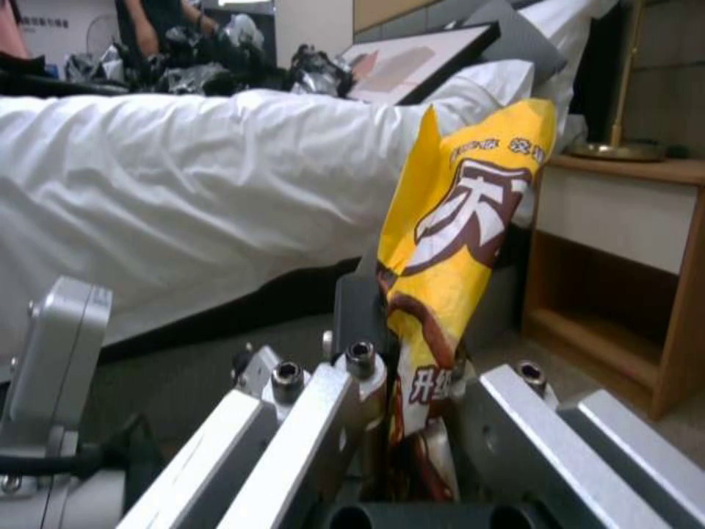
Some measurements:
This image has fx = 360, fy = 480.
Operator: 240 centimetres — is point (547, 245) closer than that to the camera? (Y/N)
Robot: Y.
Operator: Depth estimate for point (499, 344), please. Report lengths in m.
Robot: 1.103
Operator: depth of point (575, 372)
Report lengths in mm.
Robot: 1015
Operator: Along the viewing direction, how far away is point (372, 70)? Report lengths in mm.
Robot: 1290
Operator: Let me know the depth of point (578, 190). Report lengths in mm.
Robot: 928
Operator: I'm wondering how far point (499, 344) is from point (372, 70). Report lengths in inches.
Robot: 32.8
